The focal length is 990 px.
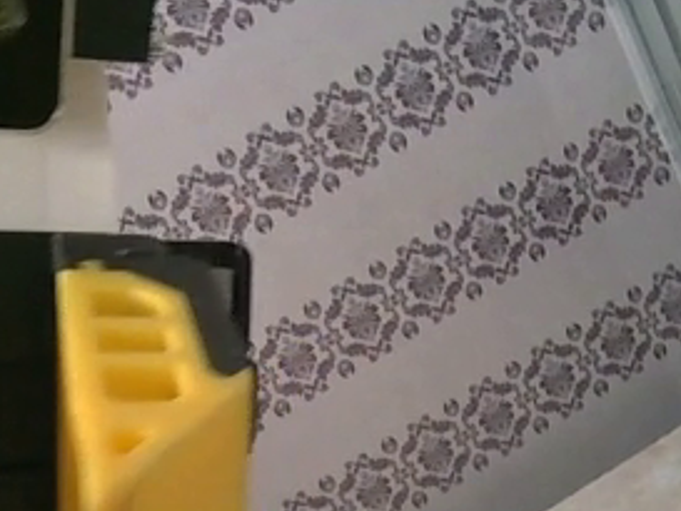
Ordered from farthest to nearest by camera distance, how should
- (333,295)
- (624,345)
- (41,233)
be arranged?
(624,345) > (333,295) > (41,233)

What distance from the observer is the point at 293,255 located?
0.768 metres

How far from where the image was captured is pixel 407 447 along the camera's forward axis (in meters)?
0.813

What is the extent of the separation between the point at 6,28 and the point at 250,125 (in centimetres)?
58.4

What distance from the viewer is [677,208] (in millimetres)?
851

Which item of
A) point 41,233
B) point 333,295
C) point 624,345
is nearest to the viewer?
point 41,233

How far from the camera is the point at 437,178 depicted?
792 millimetres

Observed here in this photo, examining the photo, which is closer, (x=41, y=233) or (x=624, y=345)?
(x=41, y=233)

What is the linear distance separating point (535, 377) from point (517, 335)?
0.041 meters

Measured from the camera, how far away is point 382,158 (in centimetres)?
77.9

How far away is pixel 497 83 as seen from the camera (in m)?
0.796

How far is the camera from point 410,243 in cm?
79.3

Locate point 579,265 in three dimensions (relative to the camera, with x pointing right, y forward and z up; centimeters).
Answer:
(19.3, 83.5, -1.1)

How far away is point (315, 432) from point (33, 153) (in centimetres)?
63.3

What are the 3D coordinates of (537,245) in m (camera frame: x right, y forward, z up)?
(0.156, 0.823, 0.006)

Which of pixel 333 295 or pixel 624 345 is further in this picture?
pixel 624 345

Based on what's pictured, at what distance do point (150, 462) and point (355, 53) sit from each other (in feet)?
2.204

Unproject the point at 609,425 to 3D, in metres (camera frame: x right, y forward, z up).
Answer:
(0.229, 0.860, -0.147)

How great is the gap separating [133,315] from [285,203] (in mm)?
609

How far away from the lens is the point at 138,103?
72.2 centimetres

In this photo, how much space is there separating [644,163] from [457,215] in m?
0.161

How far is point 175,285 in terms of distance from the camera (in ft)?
0.522

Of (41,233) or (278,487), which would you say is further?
(278,487)
